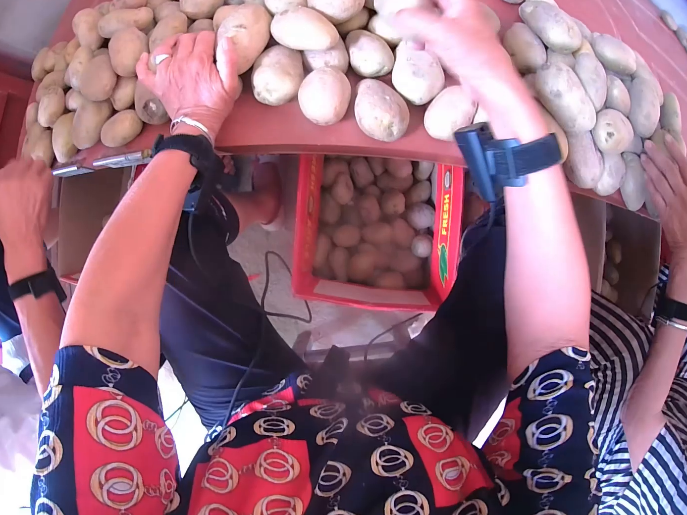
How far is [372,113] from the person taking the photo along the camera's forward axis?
265mm

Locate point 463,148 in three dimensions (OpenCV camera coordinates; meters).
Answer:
(0.110, -0.099, 0.250)

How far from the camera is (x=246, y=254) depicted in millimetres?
736

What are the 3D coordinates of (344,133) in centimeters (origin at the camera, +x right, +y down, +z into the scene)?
(0.3, -13.2, 30.6)

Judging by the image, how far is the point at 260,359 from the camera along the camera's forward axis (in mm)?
368

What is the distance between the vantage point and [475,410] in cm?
29.9

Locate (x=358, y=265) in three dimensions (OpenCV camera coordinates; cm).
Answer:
(3.1, 1.6, 63.4)

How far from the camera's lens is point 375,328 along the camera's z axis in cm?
74.8

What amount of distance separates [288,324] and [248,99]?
1.891 ft

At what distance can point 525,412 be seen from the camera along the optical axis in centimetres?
18.5

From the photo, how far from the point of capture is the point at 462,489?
17.3 cm

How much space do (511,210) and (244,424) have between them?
0.965ft

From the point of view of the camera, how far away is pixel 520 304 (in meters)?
0.227

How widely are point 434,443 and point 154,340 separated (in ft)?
0.815

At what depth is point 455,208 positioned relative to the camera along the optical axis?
0.488 metres

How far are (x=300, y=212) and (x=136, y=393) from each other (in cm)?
38.7
